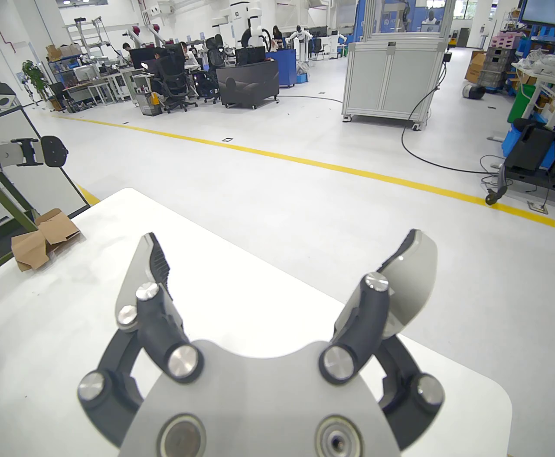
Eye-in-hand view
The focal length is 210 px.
Of the two, the point at column 250, row 154 and the point at column 60, row 81, which one is farther back?
The point at column 60, row 81
Let me know the depth of the carton at pixel column 41, row 240. Roughly is fine. Don't use digits.
Forty-eight centimetres
camera to the point at column 244, row 62 distance pls
Roughly is fine. Don't use digits.
Three hundred seven centimetres
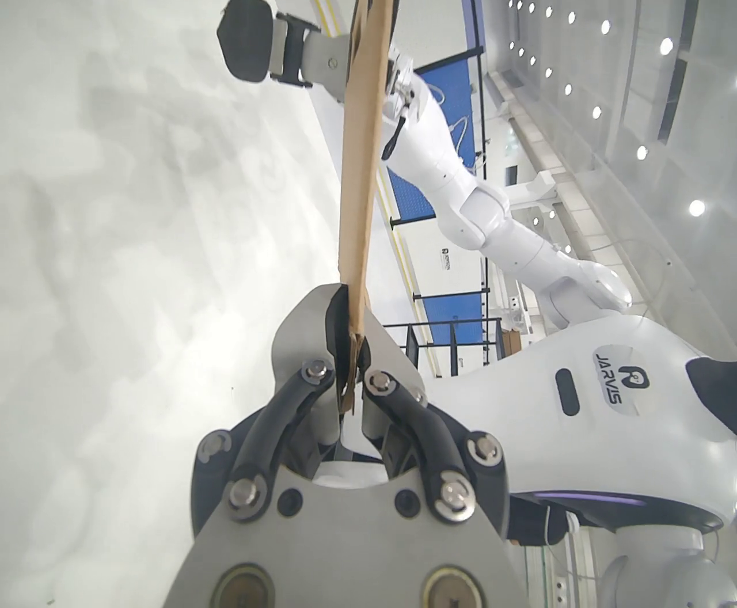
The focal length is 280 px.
Of the two, the point at column 64, row 105 and the point at column 484, row 306, which one is farther back?
The point at column 484, row 306
Let me know the depth of the point at column 591, row 91. Roughly is fine. Don't use digits.
Three hundred ninety-seven centimetres
camera to the point at column 412, row 146 distance pls
Roughly is fine. Don't use digits.
Thirty-four centimetres
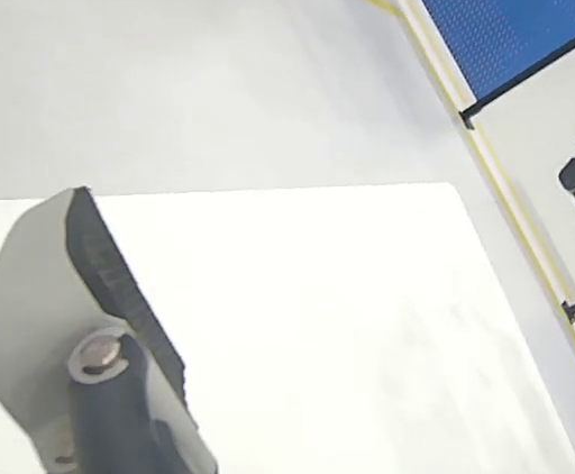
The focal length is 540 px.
Of the two, the point at column 200, row 370 and the point at column 339, row 302, which one is farther back?
The point at column 339, row 302
Let me know the depth of the point at column 535, row 187. Roughly is fine. Don't use digits.
Three hundred seventeen centimetres
camera to the point at column 33, row 312 distance pls
Roughly is fine. Don't use digits.
Nine centimetres
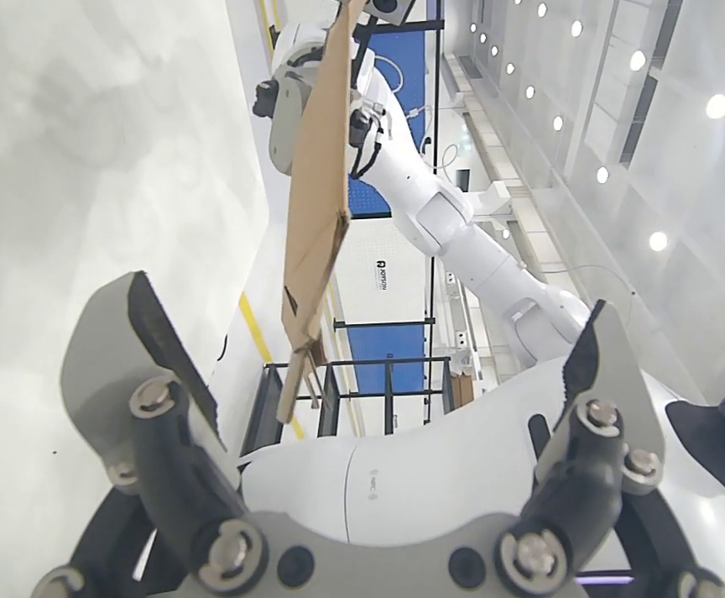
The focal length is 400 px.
Of the two, the point at column 157, row 423 and the point at column 237, row 337, which one is farther back?
The point at column 237, row 337
Let me know the depth of the point at column 696, row 194. Roughly is fine. Don't use digits.
Three hundred forty-three centimetres
camera to the point at column 128, row 431 distance pls
Roughly is fine. Don't use digits.
Eight centimetres
